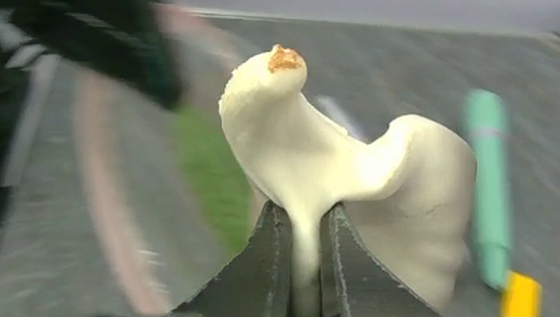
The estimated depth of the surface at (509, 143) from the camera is 639 mm.
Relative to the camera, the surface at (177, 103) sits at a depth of 294 mm.
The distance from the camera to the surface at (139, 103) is 617 mm.
